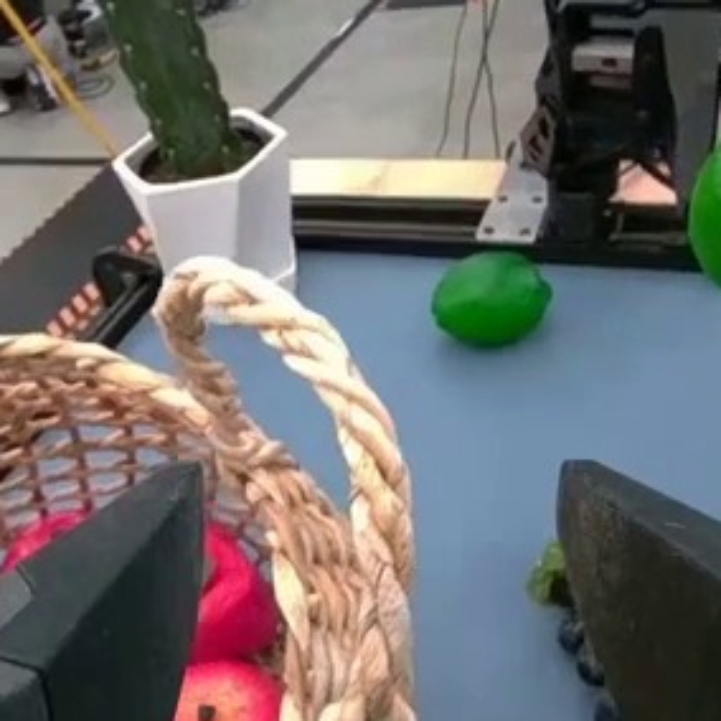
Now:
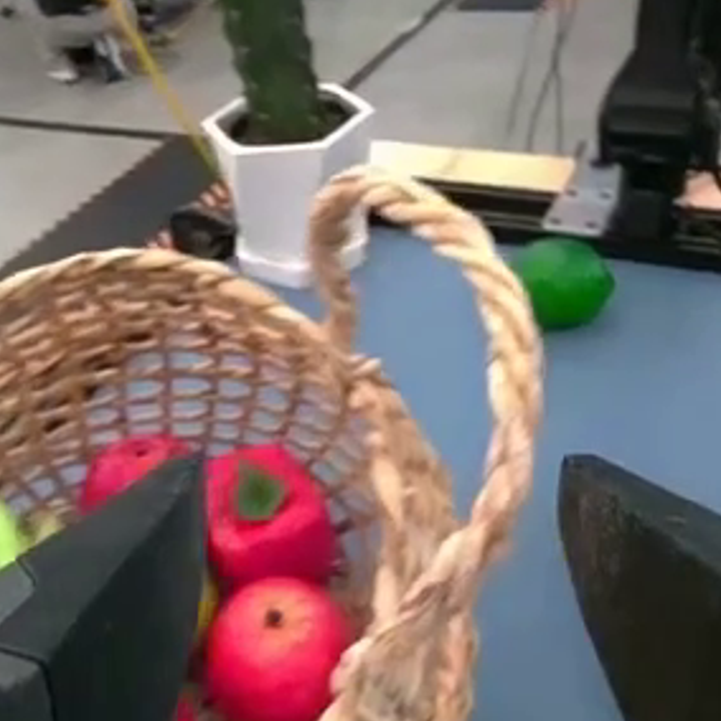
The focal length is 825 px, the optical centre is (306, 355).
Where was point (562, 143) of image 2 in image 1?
[497, 135]
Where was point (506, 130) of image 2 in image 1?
[443, 124]
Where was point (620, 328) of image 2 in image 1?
[561, 339]
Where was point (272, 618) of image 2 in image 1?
[206, 714]
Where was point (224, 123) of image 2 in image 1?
[134, 160]
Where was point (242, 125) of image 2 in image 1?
[152, 162]
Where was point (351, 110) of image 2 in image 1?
[266, 135]
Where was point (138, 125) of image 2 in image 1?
[75, 153]
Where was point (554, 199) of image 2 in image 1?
[486, 206]
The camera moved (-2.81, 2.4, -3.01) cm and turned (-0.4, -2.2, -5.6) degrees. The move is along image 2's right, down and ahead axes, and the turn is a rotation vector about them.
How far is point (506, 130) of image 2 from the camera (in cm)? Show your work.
In image 1: (443, 124)
Lens distortion: small
Without the rotation = (443, 124) rotated by (0.4, 2.2, 5.6) degrees = (498, 132)
Disparity in x = 498 − 506 = -8 px, too small to triangulate
Estimated depth ≈ 287.3 cm
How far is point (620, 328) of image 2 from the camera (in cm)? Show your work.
In image 1: (561, 339)
Lens distortion: small
Without the rotation = (561, 339) rotated by (0.4, 2.2, 5.6) degrees = (597, 360)
Disparity in y = 360 − 328 = 32 px
Pixels from centre = 360 − 355 = 5 px
Depth = (focal length × move down − pixels from centre × move ahead) ÷ disparity = (825 × 2.4 − 5 × (-3.01)) ÷ 32 = (1980 − (-15.05)) ÷ 32 = 1995.05 ÷ 32 = 62.3 cm
